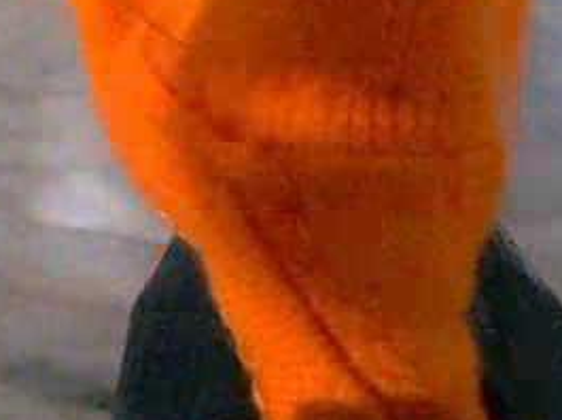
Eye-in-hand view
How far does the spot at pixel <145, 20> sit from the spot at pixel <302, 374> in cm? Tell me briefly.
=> Approximately 3.3 cm.
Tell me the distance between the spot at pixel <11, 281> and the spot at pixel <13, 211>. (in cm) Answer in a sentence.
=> It's about 7.1 cm.
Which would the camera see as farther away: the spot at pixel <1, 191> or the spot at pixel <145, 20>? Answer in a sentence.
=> That's the spot at pixel <1, 191>.
